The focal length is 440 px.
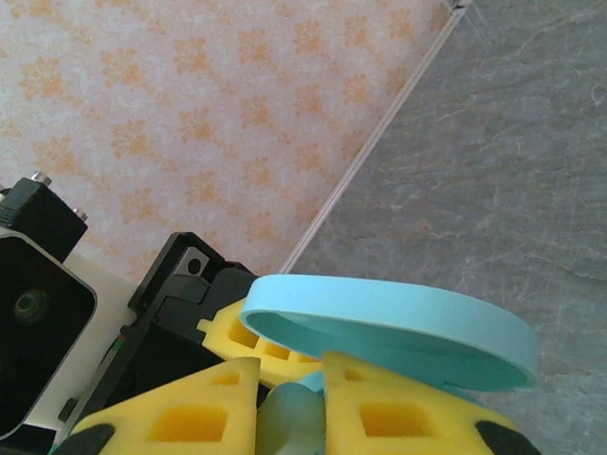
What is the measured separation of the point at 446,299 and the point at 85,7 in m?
0.60

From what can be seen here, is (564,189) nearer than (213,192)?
Yes

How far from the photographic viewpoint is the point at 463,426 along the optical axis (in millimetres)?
64

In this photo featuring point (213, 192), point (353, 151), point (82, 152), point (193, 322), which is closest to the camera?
point (193, 322)

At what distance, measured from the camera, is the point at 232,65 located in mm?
629

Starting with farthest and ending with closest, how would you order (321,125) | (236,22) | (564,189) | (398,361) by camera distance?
(321,125) > (236,22) > (564,189) > (398,361)

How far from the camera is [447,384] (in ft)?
0.32

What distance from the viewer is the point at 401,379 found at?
78 mm

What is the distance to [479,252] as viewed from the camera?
18.59 inches

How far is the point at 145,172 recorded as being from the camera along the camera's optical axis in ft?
2.01

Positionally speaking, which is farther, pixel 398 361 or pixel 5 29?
pixel 5 29

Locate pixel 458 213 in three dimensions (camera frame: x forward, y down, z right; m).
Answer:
(0.516, -0.017, 0.179)

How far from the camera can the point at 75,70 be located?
532mm

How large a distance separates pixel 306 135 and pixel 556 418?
1.690 feet

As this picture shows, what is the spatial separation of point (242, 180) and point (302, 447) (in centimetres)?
62.7

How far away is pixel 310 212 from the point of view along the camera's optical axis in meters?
0.78

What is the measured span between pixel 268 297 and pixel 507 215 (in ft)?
1.48

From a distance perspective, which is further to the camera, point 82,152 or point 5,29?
point 82,152

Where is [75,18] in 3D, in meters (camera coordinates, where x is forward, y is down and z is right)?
(0.515, -0.253, -0.277)

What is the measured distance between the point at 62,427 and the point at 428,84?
0.66 m

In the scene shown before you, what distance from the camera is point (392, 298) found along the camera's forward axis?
0.07 metres

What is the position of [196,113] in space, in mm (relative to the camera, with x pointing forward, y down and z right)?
(624, -163, -154)

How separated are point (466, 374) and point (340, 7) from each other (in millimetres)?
704
